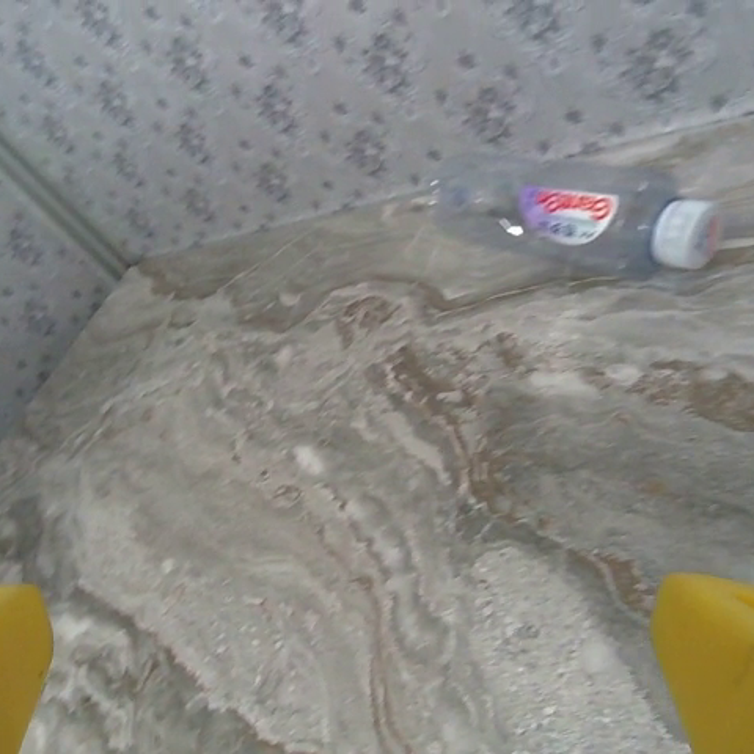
Q1. How much left-right adjustment before the fingers are lined up with the bottle in m? Digits only. Count right as positive.
A1. +0.132

Q2. you need to point at the bottle - up or down in your camera picture?
A2. up

Q3. How far should the end effector advance along its axis to be level with the bottle in m? Digits only.
A3. 0.238

